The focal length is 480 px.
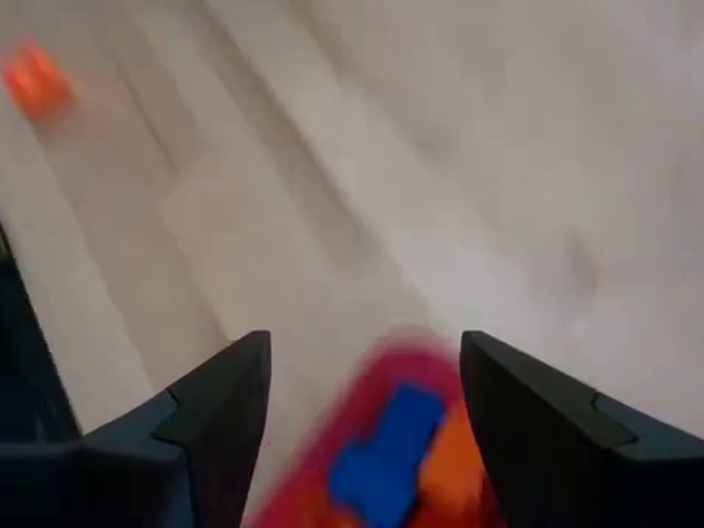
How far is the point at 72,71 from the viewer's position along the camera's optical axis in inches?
11.94

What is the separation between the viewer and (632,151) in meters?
0.239

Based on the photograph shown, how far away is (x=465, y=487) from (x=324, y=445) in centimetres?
6.8

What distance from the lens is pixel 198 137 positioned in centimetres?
27.5

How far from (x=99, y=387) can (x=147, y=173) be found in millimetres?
124

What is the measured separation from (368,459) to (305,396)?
0.047 metres

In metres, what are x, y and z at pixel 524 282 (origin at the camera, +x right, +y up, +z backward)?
(0.081, -0.009, -0.229)

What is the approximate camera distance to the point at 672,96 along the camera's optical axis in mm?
244

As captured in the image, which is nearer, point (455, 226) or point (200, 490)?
point (200, 490)

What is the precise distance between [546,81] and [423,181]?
0.084 meters

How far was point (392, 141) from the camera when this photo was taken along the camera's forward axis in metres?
0.258

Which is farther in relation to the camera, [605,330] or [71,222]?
[71,222]

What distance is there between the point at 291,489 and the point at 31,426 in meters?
0.148

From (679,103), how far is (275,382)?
0.241 metres

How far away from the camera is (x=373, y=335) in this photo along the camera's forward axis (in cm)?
23.2

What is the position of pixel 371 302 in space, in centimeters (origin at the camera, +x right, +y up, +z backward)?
(0.9, -1.9, -23.6)

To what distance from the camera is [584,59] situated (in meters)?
0.255

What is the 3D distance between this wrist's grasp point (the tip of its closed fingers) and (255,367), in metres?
0.032

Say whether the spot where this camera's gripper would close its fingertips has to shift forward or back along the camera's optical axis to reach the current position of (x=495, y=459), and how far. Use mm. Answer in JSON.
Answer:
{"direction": "back", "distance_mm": 21}

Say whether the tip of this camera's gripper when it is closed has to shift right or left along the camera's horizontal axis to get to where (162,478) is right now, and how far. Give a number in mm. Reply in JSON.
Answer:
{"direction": "left", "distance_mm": 23}

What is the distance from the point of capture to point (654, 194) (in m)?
0.232

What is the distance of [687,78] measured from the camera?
24.5cm

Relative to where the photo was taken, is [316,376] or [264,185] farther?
[264,185]

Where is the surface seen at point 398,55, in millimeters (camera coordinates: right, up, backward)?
(26, 118, -272)

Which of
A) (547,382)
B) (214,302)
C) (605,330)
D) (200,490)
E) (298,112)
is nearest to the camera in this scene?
(200,490)

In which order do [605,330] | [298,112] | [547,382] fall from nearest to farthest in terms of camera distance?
[547,382] → [605,330] → [298,112]

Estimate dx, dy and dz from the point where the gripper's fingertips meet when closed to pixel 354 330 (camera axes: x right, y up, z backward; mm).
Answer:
(-3, -14, -124)
